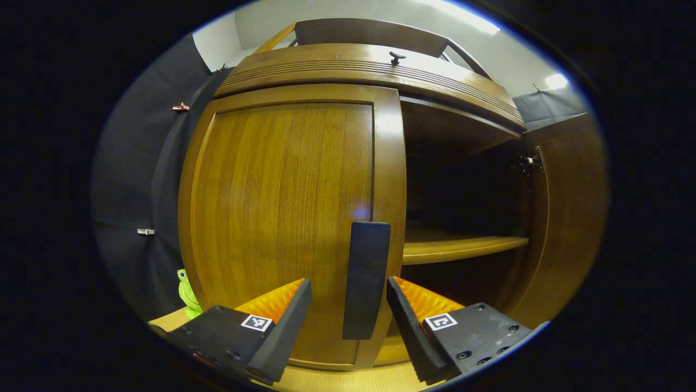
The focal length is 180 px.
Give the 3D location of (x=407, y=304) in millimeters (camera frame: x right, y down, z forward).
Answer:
(40, 79, 90)

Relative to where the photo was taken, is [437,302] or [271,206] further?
[271,206]

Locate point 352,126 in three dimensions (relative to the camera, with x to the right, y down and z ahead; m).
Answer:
(0.006, -0.088, 0.171)

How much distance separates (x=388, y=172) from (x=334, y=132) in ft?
0.24

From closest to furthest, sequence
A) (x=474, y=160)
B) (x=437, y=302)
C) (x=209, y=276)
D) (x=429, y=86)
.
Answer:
(x=437, y=302), (x=209, y=276), (x=429, y=86), (x=474, y=160)

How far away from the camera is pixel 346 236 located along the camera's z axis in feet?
0.54

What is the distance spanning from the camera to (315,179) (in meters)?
0.17

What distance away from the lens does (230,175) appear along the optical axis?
0.533 ft

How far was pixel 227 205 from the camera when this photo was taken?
0.524 ft

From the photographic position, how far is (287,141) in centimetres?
16.8

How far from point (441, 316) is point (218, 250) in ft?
0.72

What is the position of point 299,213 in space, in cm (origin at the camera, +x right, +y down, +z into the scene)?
(-4.6, 1.6, 16.4)

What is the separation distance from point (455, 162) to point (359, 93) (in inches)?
15.85

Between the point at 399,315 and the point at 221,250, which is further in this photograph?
the point at 221,250

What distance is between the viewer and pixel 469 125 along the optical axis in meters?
0.21

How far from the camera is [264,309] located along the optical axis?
3.17 inches

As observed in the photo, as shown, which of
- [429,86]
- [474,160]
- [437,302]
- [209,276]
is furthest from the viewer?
[474,160]

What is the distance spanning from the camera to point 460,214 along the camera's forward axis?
1.354ft

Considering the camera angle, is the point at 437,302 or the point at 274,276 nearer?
the point at 437,302

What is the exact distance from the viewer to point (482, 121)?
0.19 m

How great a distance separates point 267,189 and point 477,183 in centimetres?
45.3

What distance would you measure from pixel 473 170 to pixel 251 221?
486mm

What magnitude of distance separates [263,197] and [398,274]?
0.16 metres
